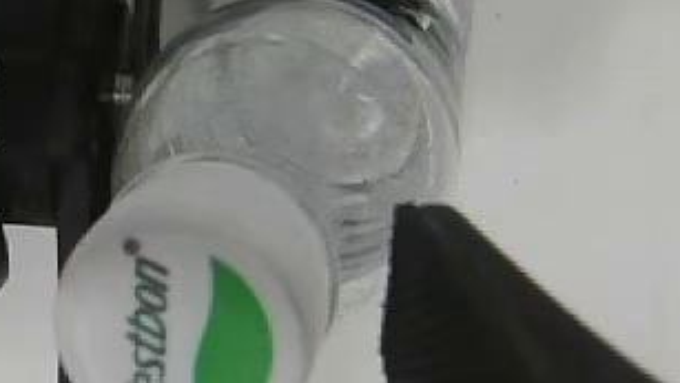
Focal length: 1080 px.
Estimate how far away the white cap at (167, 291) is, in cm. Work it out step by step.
True size: about 2.8 cm
Opposite edges: (77, 246), (311, 363)
Size in pixels = sqrt((311 - 77)^2 + (363 - 246)^2) = 262 px
Distance from the camera = focal length * true size / size in pixels = 1080 * 2.8 / 262 = 11.5 cm
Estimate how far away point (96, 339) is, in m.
0.117
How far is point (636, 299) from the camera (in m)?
0.280
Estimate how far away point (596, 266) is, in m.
0.281
